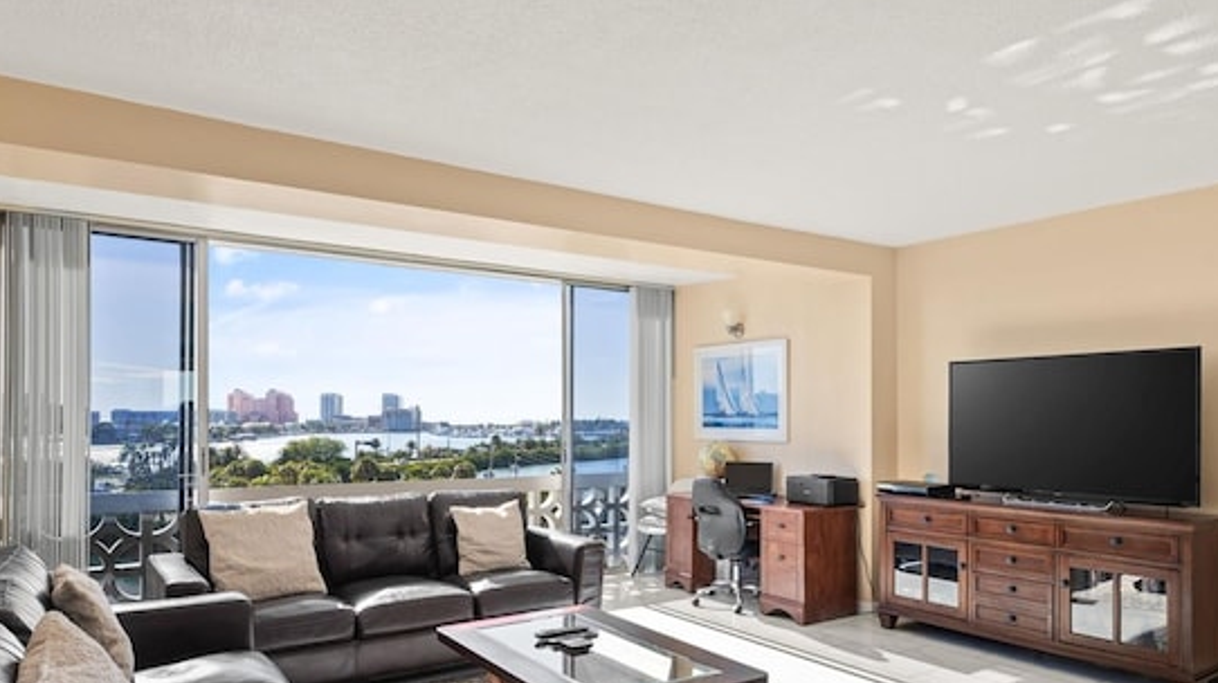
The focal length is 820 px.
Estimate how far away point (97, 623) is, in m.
2.543
